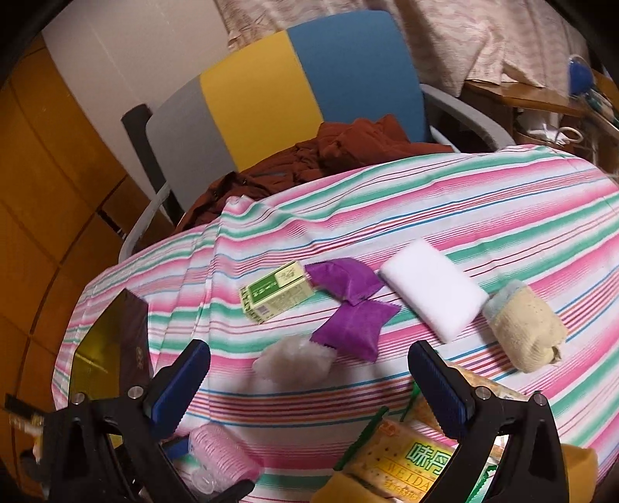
Q1. Which lies at the greater depth: the spot at pixel (325, 414) or the spot at pixel (247, 267)? Reply in plain English.
A1. The spot at pixel (247, 267) is the farther one.

Q2. Next, the distance between the spot at pixel (325, 414) and the spot at pixel (395, 166). Reply in plain English.
A2. My estimate is 13 in.

Q3. please estimate depth for the spot at pixel (395, 166)
Reply in plain English.
A3. Roughly 12 in from the viewpoint.

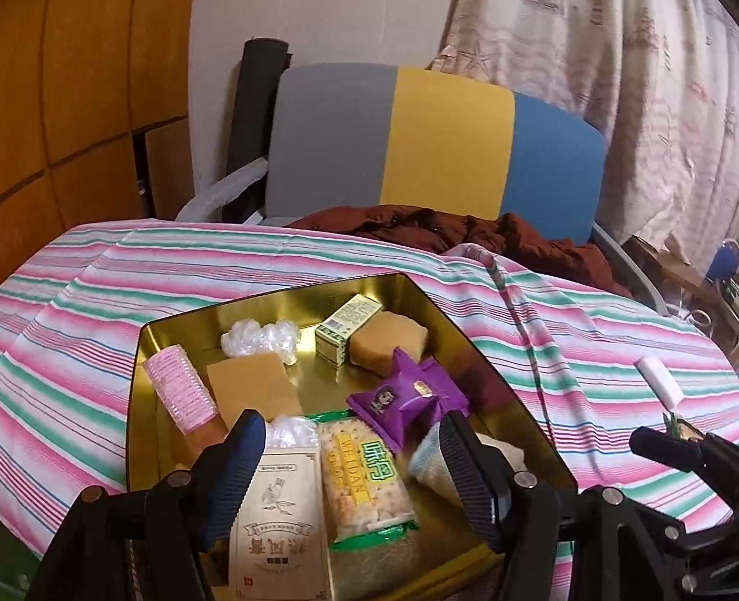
Q4. Which lies at the greater depth: the spot at pixel (216, 347) or the spot at pixel (330, 150)? Reply in plain English.
A4. The spot at pixel (330, 150) is the farther one.

Q5. Next, the distance between the spot at pixel (330, 150) and the spot at pixel (457, 384). Reply in plain English.
A5. My estimate is 34 in.

Q6. please estimate depth for the spot at pixel (555, 127)
Reply in plain English.
A6. Roughly 33 in from the viewpoint.

